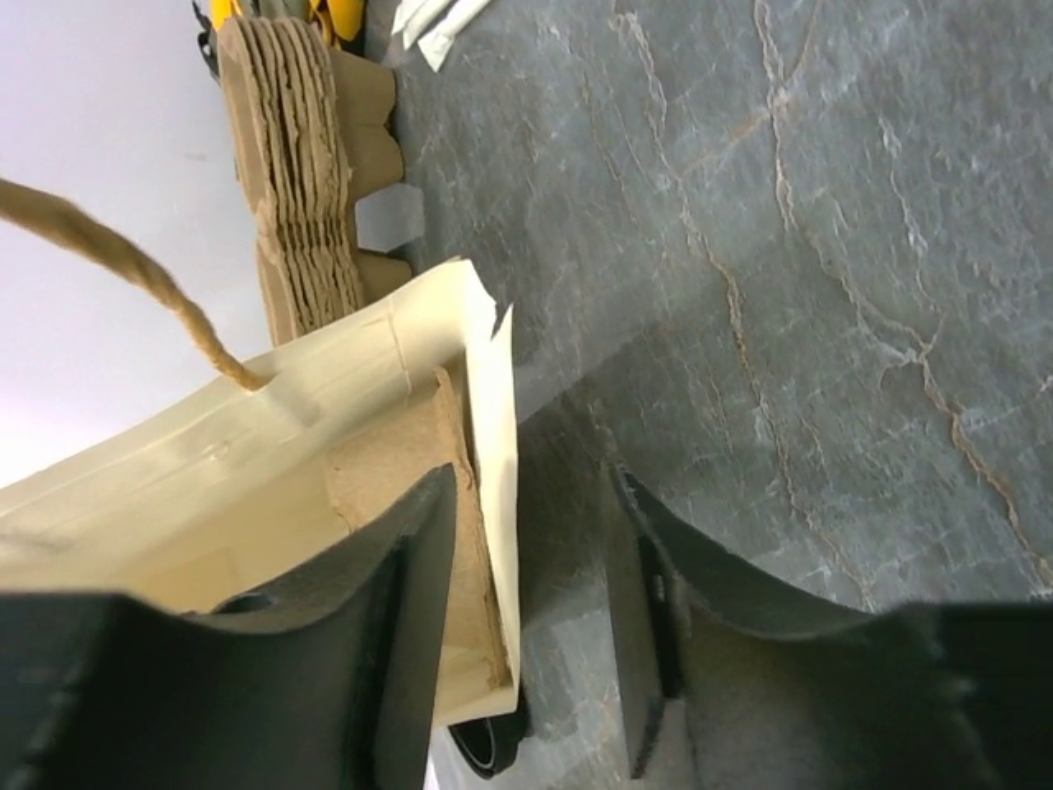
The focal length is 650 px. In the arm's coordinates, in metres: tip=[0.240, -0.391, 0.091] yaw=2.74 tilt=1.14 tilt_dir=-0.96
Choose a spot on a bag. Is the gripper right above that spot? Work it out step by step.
Bag: pixel (239, 453)
Going straight down, the gripper lands at: (762, 415)
Error right in the image ~ -0.068 m
Error up in the image ~ -0.009 m
Image right, in the arm's axes = (cos(yaw), sin(yaw)) = (cos(2.74), sin(2.74)) = (-0.920, 0.391)
Image up, in the arm's axes = (-sin(yaw), cos(yaw)) = (-0.391, -0.920)
Move = error right * image right + error up * image up = -0.068 * (-0.920, 0.391) + (-0.009) * (-0.391, -0.920) = (0.066, -0.018) m
Target = tip + move = (0.240, -0.391) + (0.066, -0.018) = (0.306, -0.409) m
Distance to move = sqrt(0.066**2 + (-0.018)**2) = 0.068 m
Lined up (within 0.02 m)? 0.068 >= 0.02, so no
